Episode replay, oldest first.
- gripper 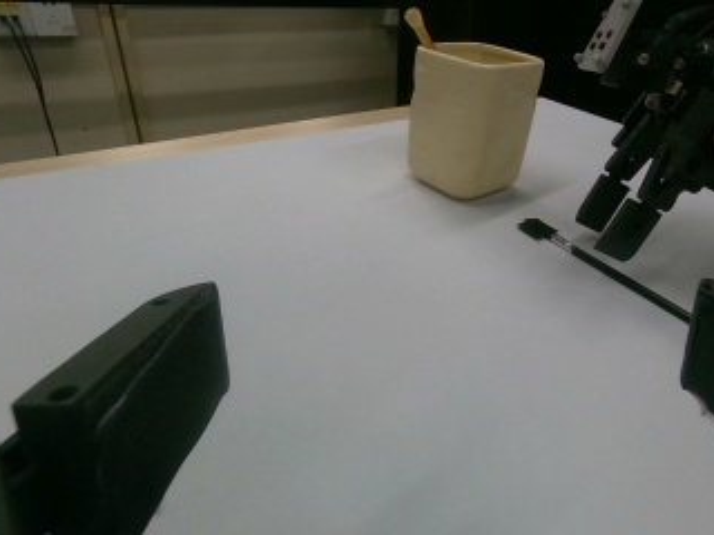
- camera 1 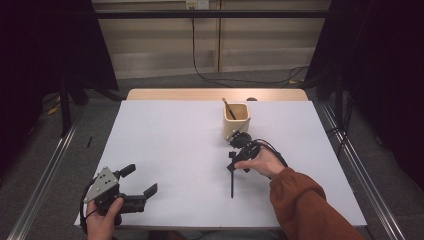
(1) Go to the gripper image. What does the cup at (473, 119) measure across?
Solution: 9.7 cm.
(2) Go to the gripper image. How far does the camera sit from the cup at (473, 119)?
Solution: 36.3 cm.
